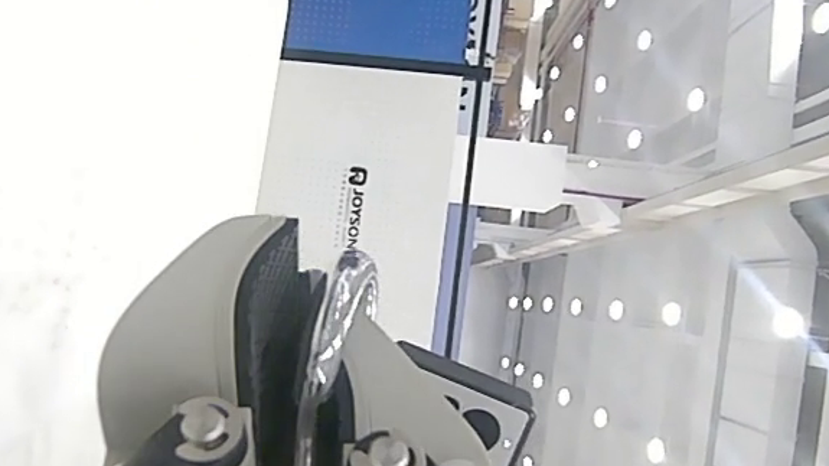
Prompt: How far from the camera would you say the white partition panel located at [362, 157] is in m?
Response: roughly 3.646m

